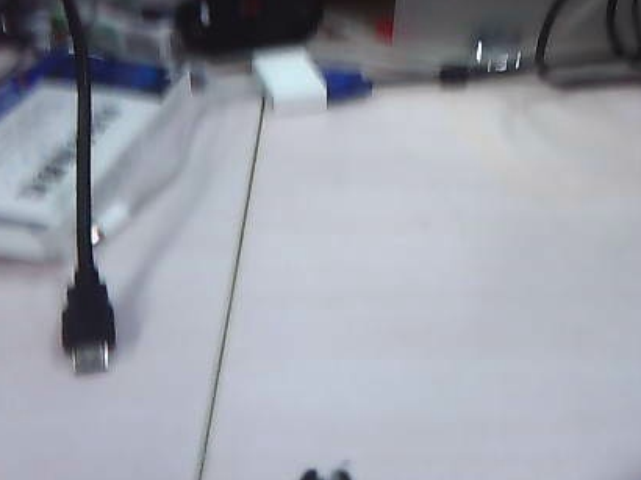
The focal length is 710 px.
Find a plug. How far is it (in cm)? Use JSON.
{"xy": [88, 318], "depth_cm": 29.3}
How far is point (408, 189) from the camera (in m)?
0.420
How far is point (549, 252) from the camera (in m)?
0.384
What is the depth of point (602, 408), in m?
0.299
